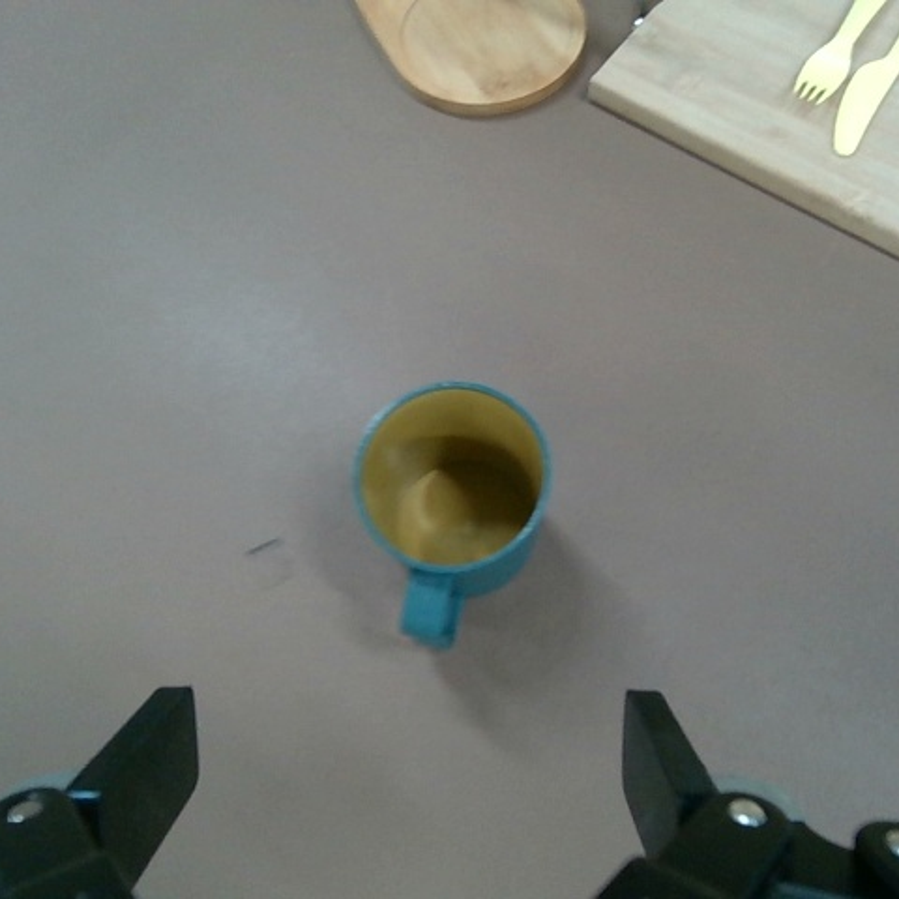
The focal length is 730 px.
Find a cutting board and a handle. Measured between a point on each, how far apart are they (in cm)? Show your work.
Cutting board: pixel (476, 57), depth ≈ 49.4 cm
Handle: pixel (435, 600), depth ≈ 29.6 cm
Difference in the image plane ≈ 33.3 cm
Depth difference = 49.4 - 29.6 = 19.8 cm
Distance = sqrt(difference in the image plane^2 + depth difference^2) = sqrt(33.3^2 + 19.8^2) = 38.7 cm
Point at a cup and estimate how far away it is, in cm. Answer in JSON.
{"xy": [452, 467], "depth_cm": 39.5}
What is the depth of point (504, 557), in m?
0.296
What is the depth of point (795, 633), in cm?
36.2
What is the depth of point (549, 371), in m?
0.421
